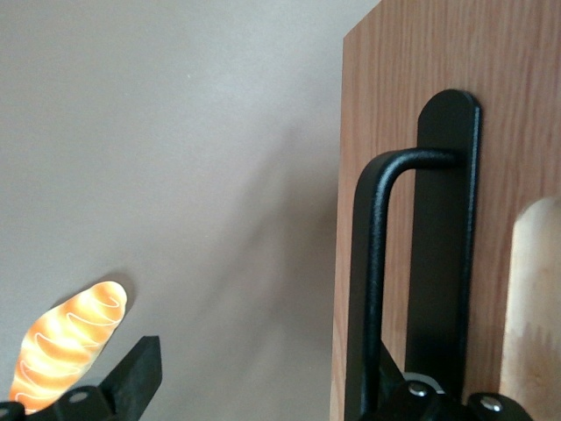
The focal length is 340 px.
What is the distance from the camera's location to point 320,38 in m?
0.364

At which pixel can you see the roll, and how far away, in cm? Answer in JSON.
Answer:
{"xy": [70, 342], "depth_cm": 30.8}

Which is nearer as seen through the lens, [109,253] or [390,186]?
[390,186]

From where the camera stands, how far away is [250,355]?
383mm

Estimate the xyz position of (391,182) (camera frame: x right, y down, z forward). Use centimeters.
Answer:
(3.4, -1.0, 10.7)

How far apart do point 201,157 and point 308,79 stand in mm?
142

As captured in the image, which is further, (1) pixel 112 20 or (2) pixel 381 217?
(1) pixel 112 20

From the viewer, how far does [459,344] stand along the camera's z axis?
119mm

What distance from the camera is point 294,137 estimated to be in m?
0.370

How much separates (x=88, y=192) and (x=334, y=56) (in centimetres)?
29.0

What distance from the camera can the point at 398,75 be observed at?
0.509 feet

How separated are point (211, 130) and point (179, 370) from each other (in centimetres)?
25.8

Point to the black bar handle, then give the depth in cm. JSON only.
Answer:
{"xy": [368, 263], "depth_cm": 10.5}

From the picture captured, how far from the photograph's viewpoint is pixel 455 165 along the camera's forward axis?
11.9cm

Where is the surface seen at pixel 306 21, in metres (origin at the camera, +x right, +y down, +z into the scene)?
(0.025, -0.205, 0.359)

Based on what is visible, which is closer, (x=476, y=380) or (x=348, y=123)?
(x=476, y=380)

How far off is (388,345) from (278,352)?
0.259m

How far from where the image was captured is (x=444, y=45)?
0.129 meters

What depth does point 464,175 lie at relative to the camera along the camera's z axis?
0.382 feet
